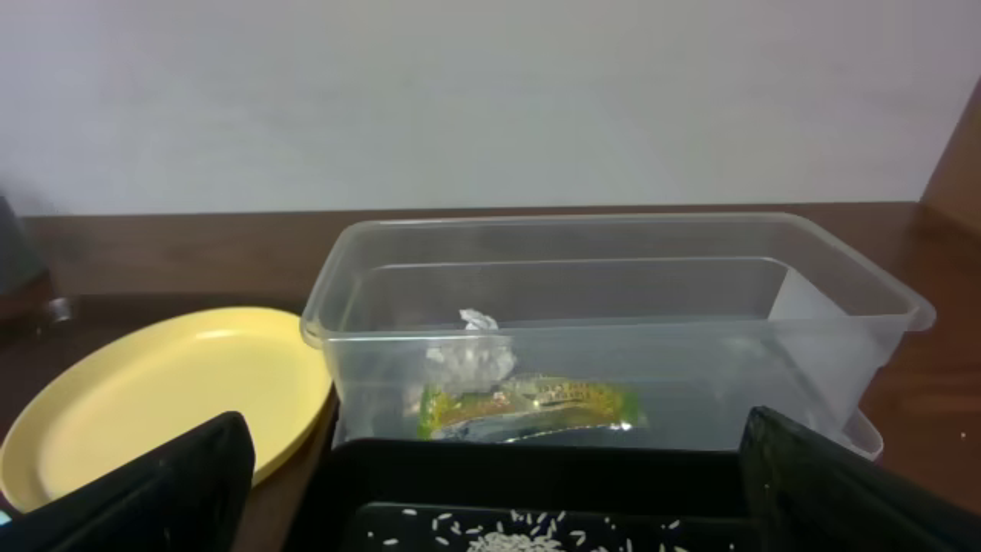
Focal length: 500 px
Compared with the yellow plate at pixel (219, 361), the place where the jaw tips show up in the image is lower.
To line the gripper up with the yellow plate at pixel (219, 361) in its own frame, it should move 20.0 cm left and 14.1 cm down.
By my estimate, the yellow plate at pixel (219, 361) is 36.9 cm from the camera.
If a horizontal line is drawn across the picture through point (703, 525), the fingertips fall above it.
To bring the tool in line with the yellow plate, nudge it left.
